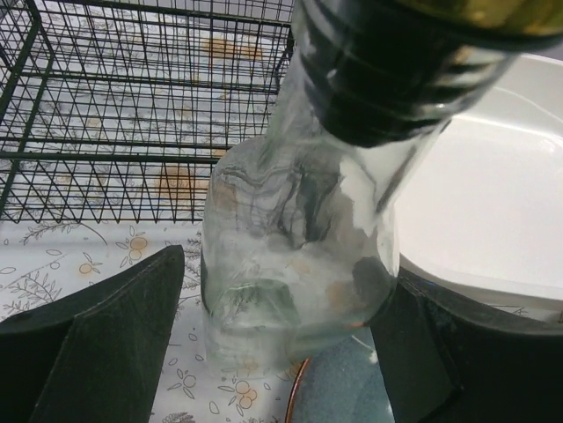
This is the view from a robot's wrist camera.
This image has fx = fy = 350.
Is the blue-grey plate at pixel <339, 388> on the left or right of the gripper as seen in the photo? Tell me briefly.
That's right.

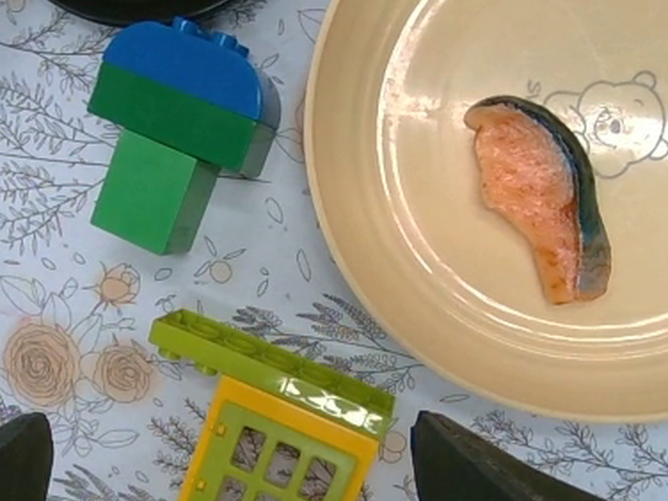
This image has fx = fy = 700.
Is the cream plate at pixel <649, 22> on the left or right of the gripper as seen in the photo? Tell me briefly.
That's right.

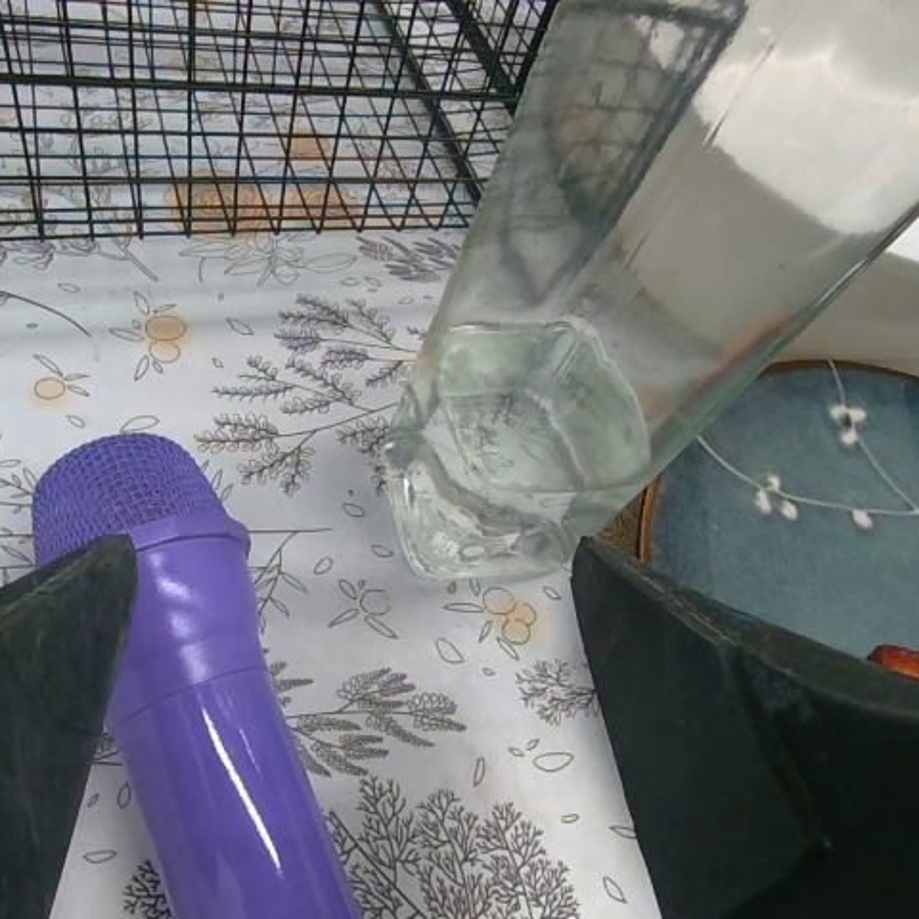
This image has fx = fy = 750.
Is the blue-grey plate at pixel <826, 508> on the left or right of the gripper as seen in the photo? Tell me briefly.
That's right.

